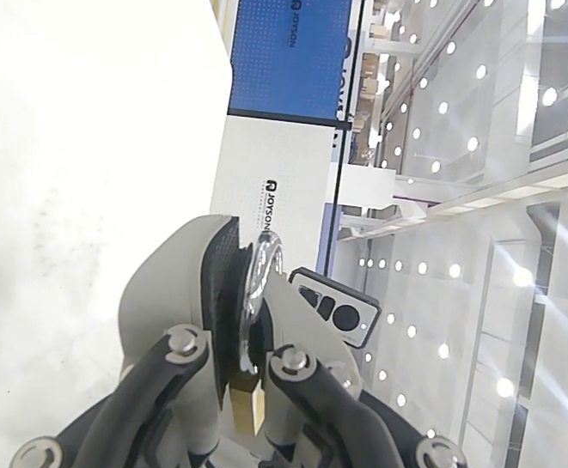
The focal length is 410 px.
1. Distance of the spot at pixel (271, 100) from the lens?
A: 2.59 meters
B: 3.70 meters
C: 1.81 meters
B
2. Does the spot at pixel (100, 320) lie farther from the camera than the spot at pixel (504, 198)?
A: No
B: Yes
A
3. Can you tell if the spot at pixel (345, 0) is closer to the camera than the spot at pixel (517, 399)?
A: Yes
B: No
A
